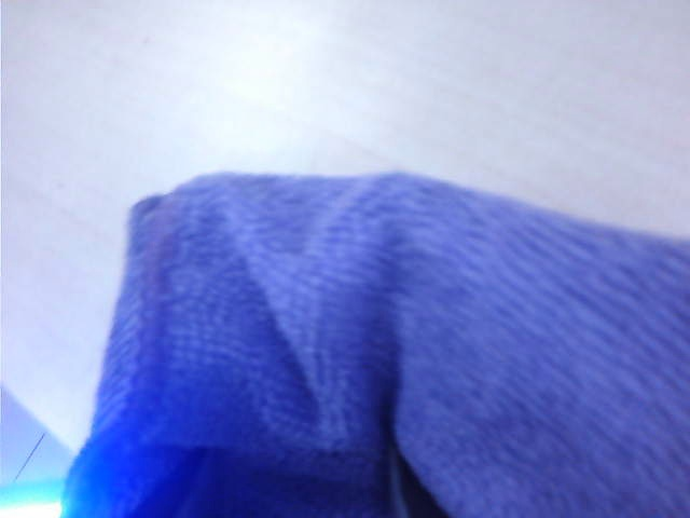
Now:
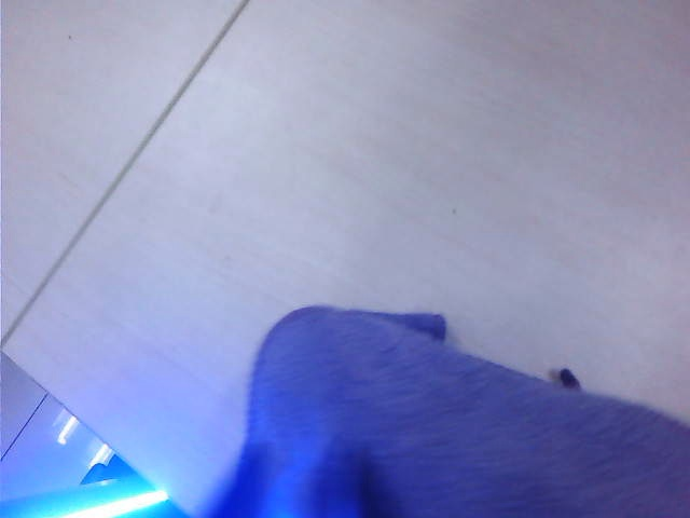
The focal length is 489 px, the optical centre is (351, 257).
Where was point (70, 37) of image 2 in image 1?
out of view
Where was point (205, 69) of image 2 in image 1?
out of view
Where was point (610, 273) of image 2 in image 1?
out of view
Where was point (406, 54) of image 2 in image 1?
out of view
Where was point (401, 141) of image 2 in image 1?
out of view
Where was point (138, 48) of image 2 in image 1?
out of view
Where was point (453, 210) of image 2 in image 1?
out of view
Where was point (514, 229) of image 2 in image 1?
out of view
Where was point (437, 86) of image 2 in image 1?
out of view
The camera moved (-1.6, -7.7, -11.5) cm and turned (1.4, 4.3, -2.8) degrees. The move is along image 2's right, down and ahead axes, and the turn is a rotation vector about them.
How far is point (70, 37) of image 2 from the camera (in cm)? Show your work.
Match in image 1: out of view, so can't triangulate
Depth ≈ 29.0 cm
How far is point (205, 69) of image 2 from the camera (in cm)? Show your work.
Match in image 1: out of view, so can't triangulate
Depth ≈ 27.1 cm
